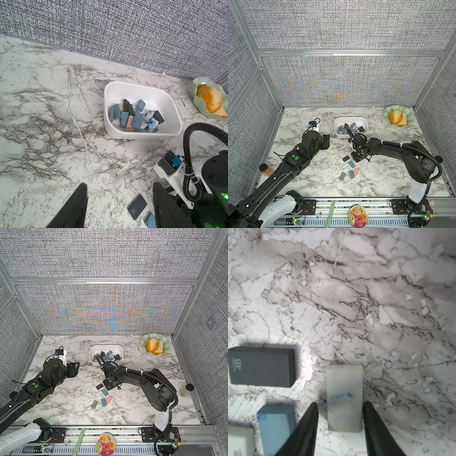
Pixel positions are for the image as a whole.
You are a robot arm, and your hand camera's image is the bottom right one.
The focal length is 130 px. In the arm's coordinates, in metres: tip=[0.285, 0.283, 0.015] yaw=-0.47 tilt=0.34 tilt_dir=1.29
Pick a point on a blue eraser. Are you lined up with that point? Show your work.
Blue eraser: at (275, 423)
Where the gripper would land: (342, 411)
Gap right in the picture ≈ -0.050 m
Gap up in the picture ≈ -0.010 m
Picture right, in the arm's axes = (cos(yaw), sin(yaw)) = (cos(-0.47), sin(-0.47)) = (0.892, -0.453)
Picture up, in the arm's axes = (-sin(yaw), cos(yaw)) = (0.453, 0.892)
Move = gap right × picture right + gap up × picture up = -0.050 × (0.892, -0.453) + (-0.010) × (0.453, 0.892) = (-0.049, 0.014) m
Target = tip + move = (0.285, 0.283) + (-0.049, 0.014) = (0.236, 0.297) m
Length of the move = √((-0.049)² + 0.014²) = 0.051 m
Lined up (within 0.02 m)? 0.051 ≥ 0.02, so no
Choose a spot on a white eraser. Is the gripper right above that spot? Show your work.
White eraser: at (344, 382)
Where the gripper would land: (342, 411)
Gap right in the picture ≈ 0.001 m
Gap up in the picture ≈ 0.024 m
Picture right, in the arm's axes = (cos(yaw), sin(yaw)) = (cos(-0.47), sin(-0.47)) = (0.892, -0.453)
Picture up, in the arm's axes = (-sin(yaw), cos(yaw)) = (0.453, 0.892)
Move = gap right × picture right + gap up × picture up = 0.001 × (0.892, -0.453) + 0.024 × (0.453, 0.892) = (0.012, 0.021) m
Target = tip + move = (0.285, 0.283) + (0.012, 0.021) = (0.297, 0.304) m
Length of the move = √(0.012² + 0.021²) = 0.024 m
Lined up (within 0.02 m)? 0.024 ≥ 0.02, so no
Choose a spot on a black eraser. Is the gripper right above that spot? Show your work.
Black eraser: at (261, 366)
Where the gripper would land: (342, 411)
Gap right in the picture ≈ -0.057 m
Gap up in the picture ≈ 0.031 m
Picture right, in the arm's axes = (cos(yaw), sin(yaw)) = (cos(-0.47), sin(-0.47)) = (0.892, -0.453)
Picture up, in the arm's axes = (-sin(yaw), cos(yaw)) = (0.453, 0.892)
Move = gap right × picture right + gap up × picture up = -0.057 × (0.892, -0.453) + 0.031 × (0.453, 0.892) = (-0.037, 0.053) m
Target = tip + move = (0.285, 0.283) + (-0.037, 0.053) = (0.248, 0.336) m
Length of the move = √((-0.037)² + 0.053²) = 0.065 m
Lined up (within 0.02 m)? 0.065 ≥ 0.02, so no
